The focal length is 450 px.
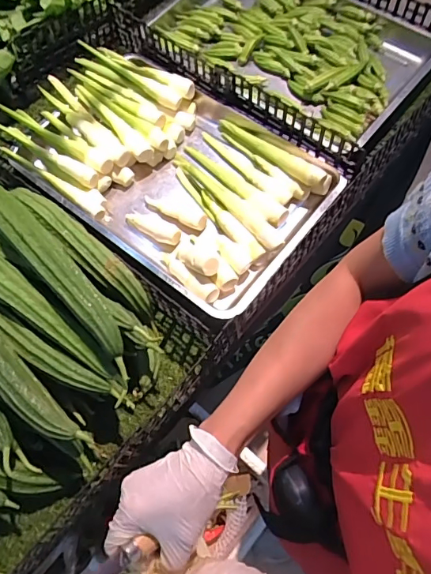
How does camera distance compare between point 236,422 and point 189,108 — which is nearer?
point 236,422

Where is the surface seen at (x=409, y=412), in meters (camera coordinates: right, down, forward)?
(0.129, 0.084, 0.308)

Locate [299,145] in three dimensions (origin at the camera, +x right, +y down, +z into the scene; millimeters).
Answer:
(160, -272, 873)

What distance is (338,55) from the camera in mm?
944

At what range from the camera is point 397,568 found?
0.325 m

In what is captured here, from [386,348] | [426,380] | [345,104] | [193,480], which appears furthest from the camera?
[345,104]

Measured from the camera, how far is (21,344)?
2.097 feet

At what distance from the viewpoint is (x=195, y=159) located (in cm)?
91.8

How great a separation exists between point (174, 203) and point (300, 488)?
57.4 centimetres

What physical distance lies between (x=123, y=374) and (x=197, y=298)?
0.200m

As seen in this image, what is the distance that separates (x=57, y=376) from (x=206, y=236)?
0.374m

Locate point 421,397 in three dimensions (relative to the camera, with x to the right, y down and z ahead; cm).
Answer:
(13.1, 7.1, 29.5)

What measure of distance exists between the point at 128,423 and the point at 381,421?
48.9 centimetres

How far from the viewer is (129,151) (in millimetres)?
864

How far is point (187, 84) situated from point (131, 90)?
117 millimetres

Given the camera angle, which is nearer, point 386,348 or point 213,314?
point 386,348

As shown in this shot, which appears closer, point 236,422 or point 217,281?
point 236,422

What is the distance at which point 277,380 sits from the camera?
422mm

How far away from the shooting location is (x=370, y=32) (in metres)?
0.962

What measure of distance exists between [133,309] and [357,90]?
0.625m

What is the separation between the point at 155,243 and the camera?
84.4cm

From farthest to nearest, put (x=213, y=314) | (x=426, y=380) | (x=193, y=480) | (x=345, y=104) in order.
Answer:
1. (x=345, y=104)
2. (x=213, y=314)
3. (x=193, y=480)
4. (x=426, y=380)

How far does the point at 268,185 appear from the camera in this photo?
2.803 ft
